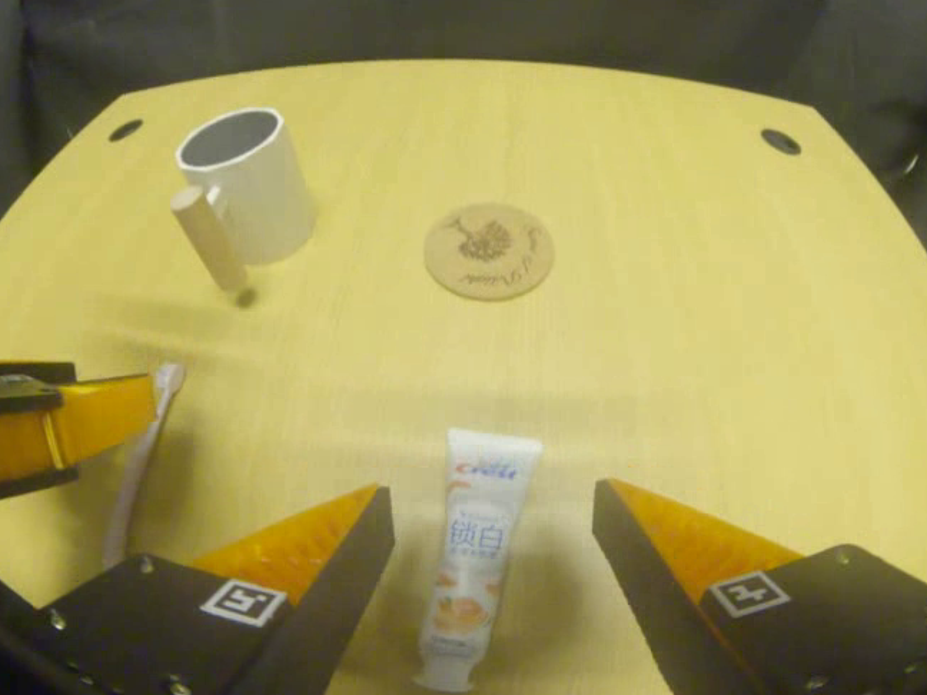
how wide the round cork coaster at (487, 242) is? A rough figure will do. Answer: 88 mm.
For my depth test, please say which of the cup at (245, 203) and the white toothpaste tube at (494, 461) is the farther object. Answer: The cup.
